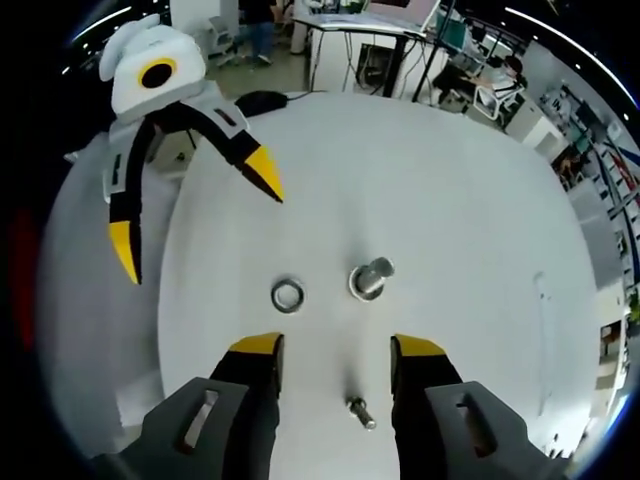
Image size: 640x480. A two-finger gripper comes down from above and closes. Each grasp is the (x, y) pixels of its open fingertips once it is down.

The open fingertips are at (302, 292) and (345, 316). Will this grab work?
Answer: No

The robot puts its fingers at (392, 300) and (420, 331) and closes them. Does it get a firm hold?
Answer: No

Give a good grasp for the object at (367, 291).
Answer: [[357, 260], [387, 294]]

